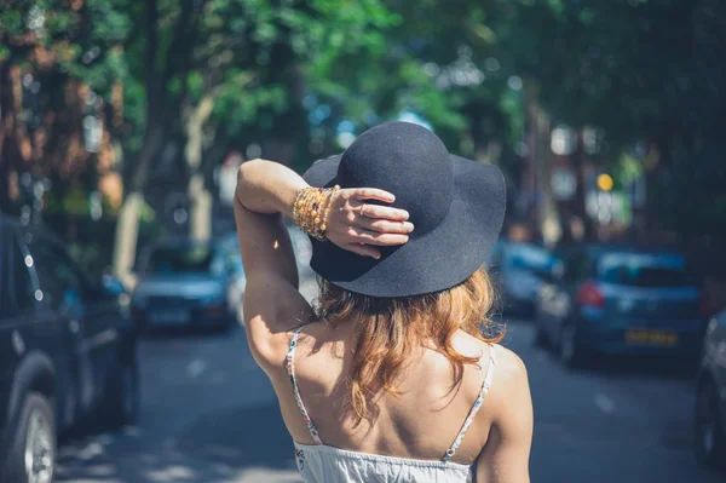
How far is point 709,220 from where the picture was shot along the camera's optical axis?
17.3 m

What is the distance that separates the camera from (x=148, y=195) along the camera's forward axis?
45.7 m

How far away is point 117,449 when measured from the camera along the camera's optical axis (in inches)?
312

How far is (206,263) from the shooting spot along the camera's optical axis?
719 inches

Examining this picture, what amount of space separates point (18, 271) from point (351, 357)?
4698 millimetres

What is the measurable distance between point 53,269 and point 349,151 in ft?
18.4

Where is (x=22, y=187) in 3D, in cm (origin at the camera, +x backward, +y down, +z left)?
(-1484, -80, 500)

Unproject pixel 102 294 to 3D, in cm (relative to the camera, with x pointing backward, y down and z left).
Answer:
(-779, 41, 201)

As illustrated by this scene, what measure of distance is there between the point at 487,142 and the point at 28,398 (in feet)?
137

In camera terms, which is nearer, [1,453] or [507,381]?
[507,381]

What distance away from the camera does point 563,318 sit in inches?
533

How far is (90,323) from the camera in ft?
24.8

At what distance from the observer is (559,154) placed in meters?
76.6

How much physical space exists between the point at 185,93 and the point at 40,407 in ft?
47.9

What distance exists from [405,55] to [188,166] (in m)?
8.98

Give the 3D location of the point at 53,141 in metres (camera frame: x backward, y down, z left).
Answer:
(-17.94, -1.78, 5.49)

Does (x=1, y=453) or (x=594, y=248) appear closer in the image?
(x=1, y=453)

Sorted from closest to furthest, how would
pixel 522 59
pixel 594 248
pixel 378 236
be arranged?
pixel 378 236 < pixel 594 248 < pixel 522 59

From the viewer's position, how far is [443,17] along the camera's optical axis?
30.9 m

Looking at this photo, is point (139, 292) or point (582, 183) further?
point (582, 183)

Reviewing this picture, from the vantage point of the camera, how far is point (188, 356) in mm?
14445

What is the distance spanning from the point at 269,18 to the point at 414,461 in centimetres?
1471

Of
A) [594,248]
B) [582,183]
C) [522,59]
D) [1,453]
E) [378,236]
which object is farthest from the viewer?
[582,183]
